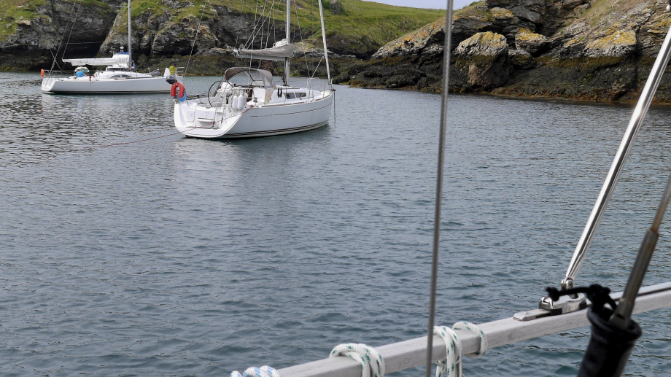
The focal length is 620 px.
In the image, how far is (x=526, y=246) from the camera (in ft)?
41.1

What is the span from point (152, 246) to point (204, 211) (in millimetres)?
2892

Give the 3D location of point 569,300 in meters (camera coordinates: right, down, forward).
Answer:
(0.87, 0.41, 2.38)

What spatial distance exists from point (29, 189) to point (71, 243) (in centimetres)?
537

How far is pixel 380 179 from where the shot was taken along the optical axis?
62.0ft

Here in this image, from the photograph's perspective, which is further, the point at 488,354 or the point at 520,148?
the point at 520,148

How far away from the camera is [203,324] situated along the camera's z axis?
8640 mm

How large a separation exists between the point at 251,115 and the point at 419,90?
3762 centimetres

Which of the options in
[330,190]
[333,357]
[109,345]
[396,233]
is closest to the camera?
[333,357]

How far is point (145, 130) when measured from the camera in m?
29.0

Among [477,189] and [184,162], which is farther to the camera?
[184,162]

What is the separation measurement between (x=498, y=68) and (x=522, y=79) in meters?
2.29

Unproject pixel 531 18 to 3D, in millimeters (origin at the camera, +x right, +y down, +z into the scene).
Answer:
(18498, -16099, 58801)

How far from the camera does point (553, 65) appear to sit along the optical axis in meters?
52.9

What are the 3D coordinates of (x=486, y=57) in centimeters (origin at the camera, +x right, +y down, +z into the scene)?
(1334, -1168, 5524)

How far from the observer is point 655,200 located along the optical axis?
1663 centimetres

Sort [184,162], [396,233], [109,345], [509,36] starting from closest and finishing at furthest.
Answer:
[109,345]
[396,233]
[184,162]
[509,36]

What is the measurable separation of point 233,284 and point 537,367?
4784 millimetres

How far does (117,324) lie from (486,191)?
11640mm

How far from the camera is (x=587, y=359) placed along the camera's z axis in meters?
1.61

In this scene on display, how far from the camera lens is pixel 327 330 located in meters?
8.63

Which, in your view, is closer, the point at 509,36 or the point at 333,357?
the point at 333,357

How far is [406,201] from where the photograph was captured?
1610 centimetres
